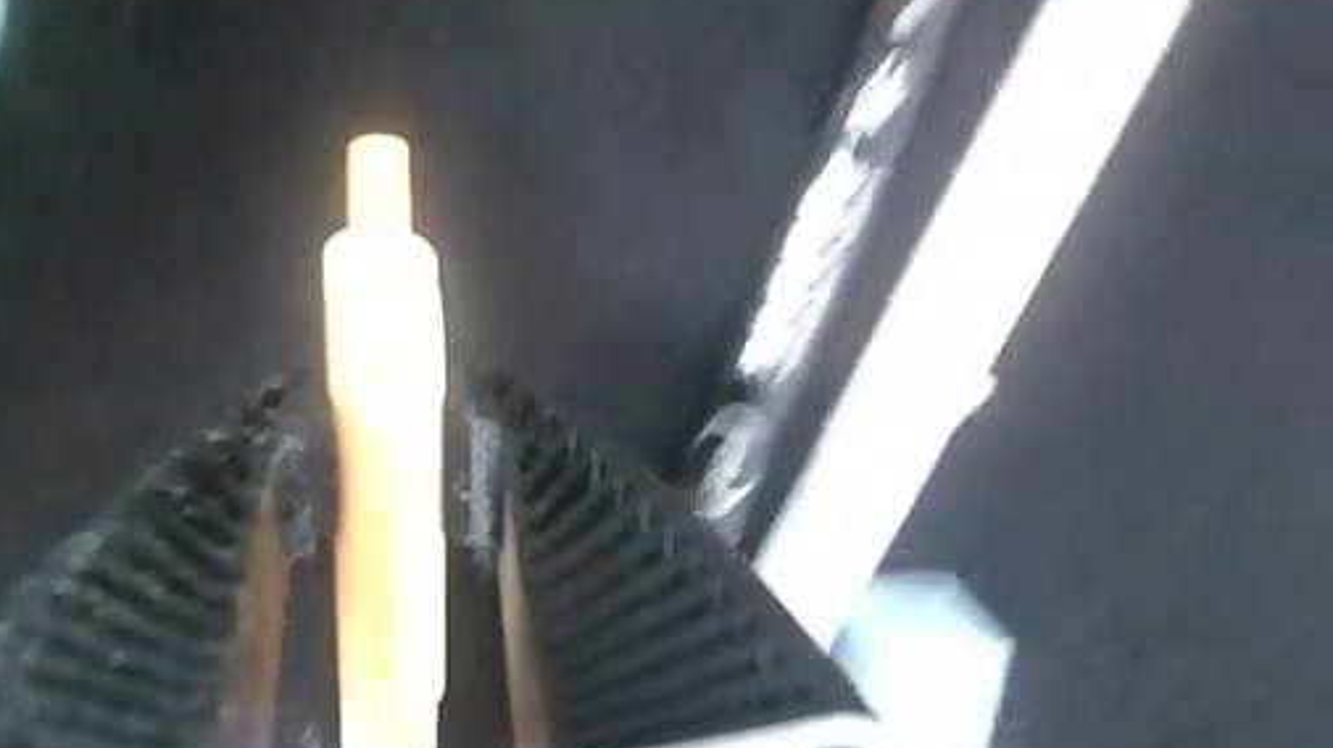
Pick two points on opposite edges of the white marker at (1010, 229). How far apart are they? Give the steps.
Actual size ~ 1.4 cm
Edge pixels: (944, 195), (1052, 251)
Size in the image = sqrt((1052 - 944)**2 + (251 - 195)**2) = 122 px
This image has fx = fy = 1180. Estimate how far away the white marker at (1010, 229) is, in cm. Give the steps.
Depth = focal length * actual size / size in the image = 1180 * 1.4 / 122 = 13.5 cm
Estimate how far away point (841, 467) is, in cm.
14.3
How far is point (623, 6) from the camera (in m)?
0.129
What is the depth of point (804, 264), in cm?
13.7
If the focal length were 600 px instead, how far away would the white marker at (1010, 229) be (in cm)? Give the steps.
Depth = focal length * actual size / size in the image = 600 * 1.4 / 122 = 6.9 cm
